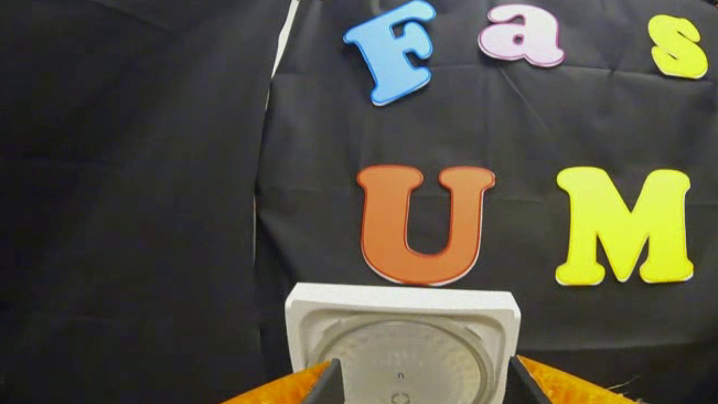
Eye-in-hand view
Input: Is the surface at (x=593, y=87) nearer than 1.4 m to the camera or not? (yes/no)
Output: yes
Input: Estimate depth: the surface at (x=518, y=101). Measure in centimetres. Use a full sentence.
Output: The surface at (x=518, y=101) lies at roughly 75.5 cm from the camera.
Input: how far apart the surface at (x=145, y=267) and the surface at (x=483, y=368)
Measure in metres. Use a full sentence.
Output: A straight line from the surface at (x=145, y=267) to the surface at (x=483, y=368) would be 0.675 m long.
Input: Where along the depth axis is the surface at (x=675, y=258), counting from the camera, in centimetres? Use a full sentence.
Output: From the viewpoint of this photo, the surface at (x=675, y=258) is 54.0 cm away.
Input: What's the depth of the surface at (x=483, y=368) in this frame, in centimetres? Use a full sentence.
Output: From the lens, the surface at (x=483, y=368) is about 30.1 cm away.
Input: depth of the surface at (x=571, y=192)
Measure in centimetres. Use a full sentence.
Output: Looking through the camera, the surface at (x=571, y=192) is about 67.5 cm away.
